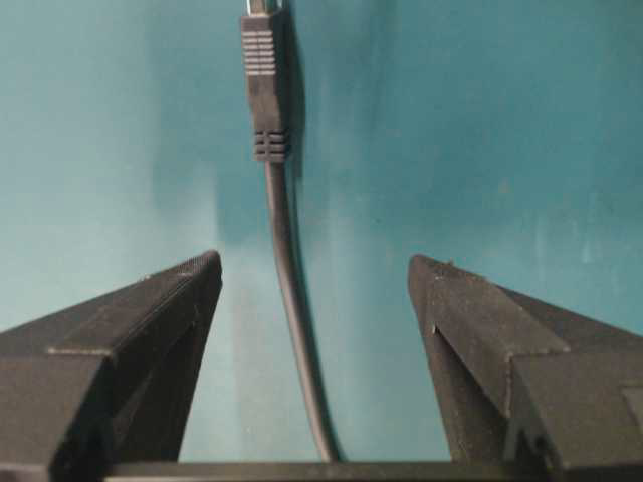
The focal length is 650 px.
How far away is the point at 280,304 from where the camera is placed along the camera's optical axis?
0.187 meters

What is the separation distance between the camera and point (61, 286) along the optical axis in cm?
18.6

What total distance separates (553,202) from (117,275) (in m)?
0.121

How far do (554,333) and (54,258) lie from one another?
0.140 meters

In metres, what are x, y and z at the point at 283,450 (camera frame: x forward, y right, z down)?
(0.207, -0.011, 0.063)

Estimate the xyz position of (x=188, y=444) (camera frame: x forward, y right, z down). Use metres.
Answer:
(0.207, -0.041, 0.062)

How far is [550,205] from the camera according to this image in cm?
17.3

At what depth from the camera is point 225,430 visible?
8.03 inches

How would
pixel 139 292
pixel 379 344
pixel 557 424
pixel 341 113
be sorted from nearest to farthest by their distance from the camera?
pixel 557 424, pixel 139 292, pixel 341 113, pixel 379 344

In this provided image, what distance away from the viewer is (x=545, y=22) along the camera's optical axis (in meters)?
0.156

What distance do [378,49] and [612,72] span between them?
0.058m

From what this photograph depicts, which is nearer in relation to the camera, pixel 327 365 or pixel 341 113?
pixel 341 113

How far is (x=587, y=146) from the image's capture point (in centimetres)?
16.7

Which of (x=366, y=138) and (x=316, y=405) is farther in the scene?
(x=316, y=405)

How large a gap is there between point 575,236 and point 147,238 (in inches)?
4.59

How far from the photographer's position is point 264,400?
0.199m

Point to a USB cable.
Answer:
(283,291)

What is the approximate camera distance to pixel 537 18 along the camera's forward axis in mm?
156
